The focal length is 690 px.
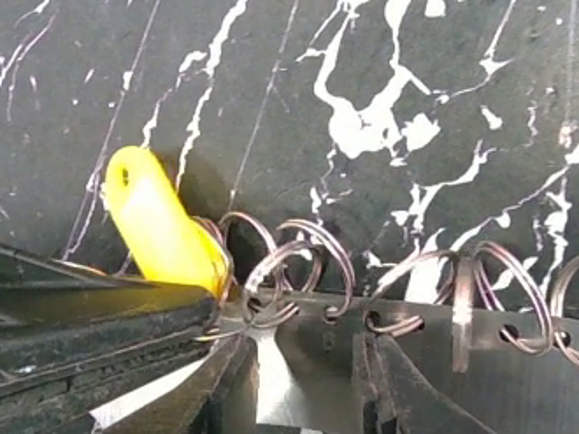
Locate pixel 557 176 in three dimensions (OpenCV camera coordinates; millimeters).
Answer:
(53, -8, 135)

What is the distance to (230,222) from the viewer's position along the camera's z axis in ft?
0.559

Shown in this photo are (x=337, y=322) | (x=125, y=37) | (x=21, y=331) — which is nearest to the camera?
(x=21, y=331)

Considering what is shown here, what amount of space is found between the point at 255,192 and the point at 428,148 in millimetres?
44

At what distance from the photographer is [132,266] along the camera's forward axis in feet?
0.608

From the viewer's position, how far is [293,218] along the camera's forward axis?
0.163m

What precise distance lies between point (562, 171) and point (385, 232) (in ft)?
0.130

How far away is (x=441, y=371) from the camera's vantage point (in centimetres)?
14.5

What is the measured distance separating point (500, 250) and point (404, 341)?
1.14 inches

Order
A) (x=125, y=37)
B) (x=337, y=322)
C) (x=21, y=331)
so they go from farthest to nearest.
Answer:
(x=125, y=37), (x=337, y=322), (x=21, y=331)

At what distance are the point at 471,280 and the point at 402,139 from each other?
3.4cm

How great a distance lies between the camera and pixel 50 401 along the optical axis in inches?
5.16

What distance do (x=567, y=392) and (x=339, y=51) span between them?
8.7cm

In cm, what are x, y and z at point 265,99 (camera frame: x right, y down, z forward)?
(-0.5, -2.7, 16.4)

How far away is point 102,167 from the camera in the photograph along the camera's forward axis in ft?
0.616

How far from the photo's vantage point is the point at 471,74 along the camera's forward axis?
0.466 ft

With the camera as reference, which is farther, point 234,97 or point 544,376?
point 234,97

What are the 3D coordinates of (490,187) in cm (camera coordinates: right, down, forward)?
(4.2, -0.6, 14.1)

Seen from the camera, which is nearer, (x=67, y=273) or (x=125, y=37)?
(x=67, y=273)

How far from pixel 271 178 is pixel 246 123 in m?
0.014

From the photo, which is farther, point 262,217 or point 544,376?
point 262,217

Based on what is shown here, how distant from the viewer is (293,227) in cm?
16.2

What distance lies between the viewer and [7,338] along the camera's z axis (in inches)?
4.99
